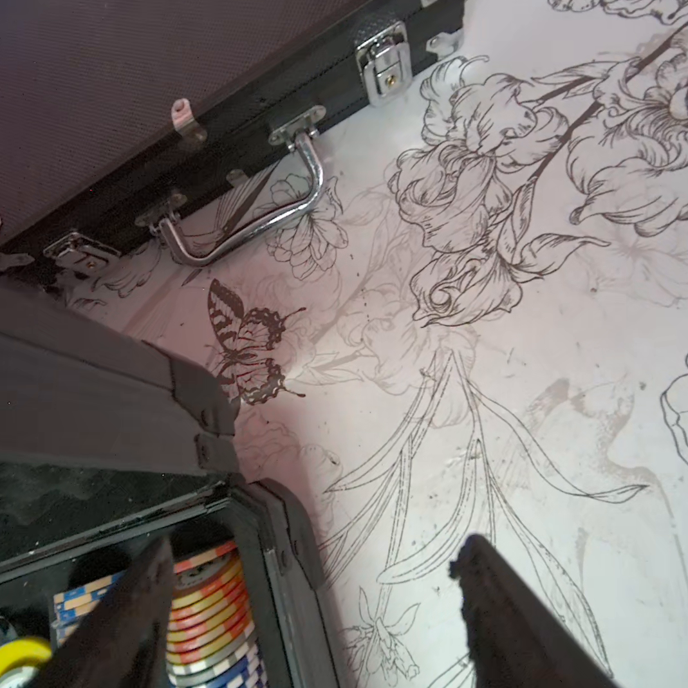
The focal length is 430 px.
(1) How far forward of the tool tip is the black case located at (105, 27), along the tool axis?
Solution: Roughly 23.6 centimetres ahead of the tips.
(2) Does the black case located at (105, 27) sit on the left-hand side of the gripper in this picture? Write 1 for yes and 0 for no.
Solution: 1
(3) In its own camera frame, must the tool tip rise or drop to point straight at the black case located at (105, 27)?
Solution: Go up to aim at the black case located at (105, 27).
